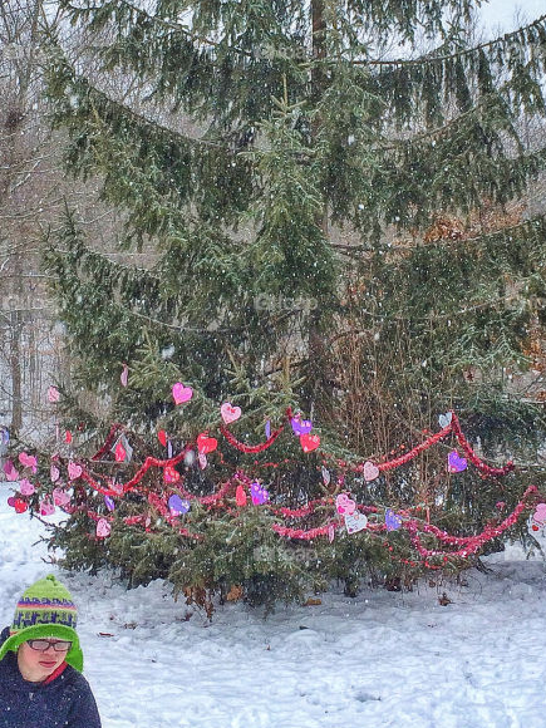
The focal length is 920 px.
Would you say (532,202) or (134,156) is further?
(532,202)

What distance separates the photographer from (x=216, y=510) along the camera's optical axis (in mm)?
7365

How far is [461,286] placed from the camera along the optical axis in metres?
7.27

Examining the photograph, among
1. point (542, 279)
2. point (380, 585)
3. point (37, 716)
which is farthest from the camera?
point (380, 585)

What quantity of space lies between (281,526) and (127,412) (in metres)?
1.68

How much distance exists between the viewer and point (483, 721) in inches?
221

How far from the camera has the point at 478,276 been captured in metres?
7.27

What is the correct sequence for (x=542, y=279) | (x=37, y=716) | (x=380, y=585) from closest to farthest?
(x=37, y=716), (x=542, y=279), (x=380, y=585)

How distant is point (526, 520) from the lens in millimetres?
7947

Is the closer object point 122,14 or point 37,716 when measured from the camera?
point 37,716

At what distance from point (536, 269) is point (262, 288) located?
210 cm

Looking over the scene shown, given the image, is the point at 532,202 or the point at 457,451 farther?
the point at 532,202

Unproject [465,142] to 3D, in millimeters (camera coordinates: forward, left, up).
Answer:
(7367, -1570, 1810)

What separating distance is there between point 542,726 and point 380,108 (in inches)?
189

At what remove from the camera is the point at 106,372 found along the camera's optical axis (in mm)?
7446

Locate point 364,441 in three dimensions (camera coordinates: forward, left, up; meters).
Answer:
(8.05, -0.78, -0.63)

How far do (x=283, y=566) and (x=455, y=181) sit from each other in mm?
3312

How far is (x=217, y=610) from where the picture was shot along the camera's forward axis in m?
8.22

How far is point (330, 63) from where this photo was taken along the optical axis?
6.83 meters

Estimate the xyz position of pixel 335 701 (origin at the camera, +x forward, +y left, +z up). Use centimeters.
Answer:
(616, -39, -208)

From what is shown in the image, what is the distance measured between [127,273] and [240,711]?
3471 millimetres

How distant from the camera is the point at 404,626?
770 cm

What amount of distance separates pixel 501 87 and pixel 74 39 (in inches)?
624
